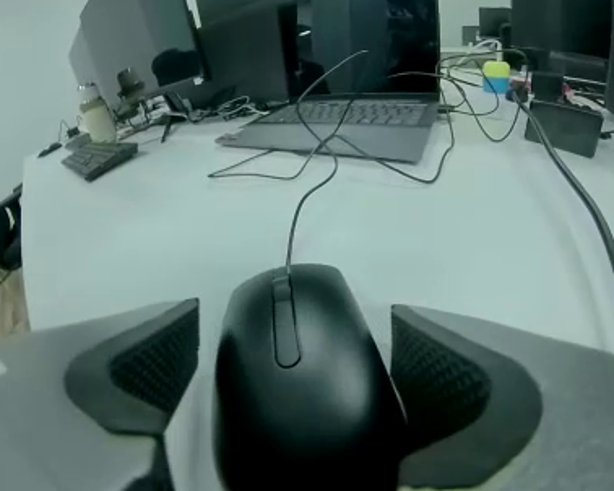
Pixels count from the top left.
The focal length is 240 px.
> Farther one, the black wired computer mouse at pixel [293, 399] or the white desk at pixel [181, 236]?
white desk
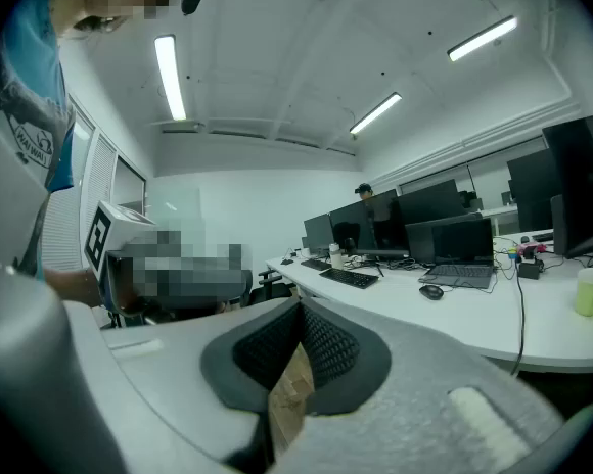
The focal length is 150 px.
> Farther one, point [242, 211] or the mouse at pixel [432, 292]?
point [242, 211]
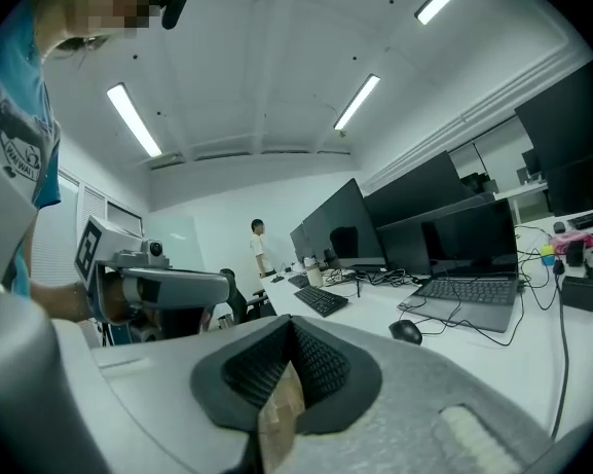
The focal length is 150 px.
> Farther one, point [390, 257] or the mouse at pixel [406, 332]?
point [390, 257]
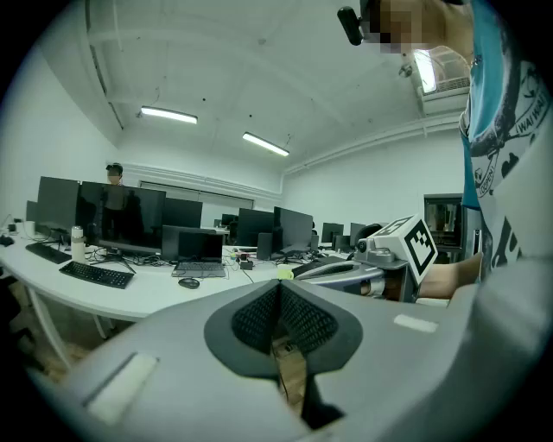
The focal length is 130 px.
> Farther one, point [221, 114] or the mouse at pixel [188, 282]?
point [221, 114]
